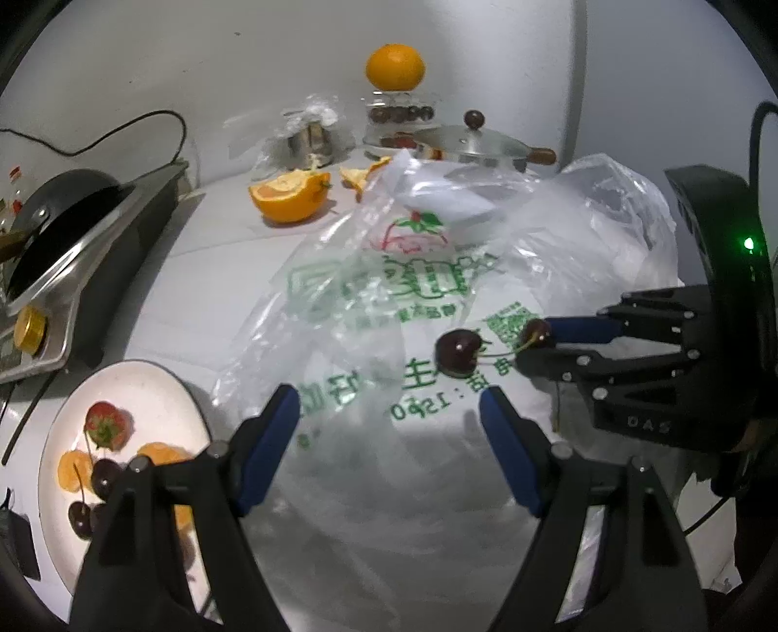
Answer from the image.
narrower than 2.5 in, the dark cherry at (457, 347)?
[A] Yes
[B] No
[A]
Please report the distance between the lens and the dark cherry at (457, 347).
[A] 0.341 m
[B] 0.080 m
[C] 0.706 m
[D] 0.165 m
[D]
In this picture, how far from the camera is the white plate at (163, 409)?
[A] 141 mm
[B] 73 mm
[A]
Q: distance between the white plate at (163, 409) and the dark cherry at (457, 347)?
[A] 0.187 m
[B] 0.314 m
[A]
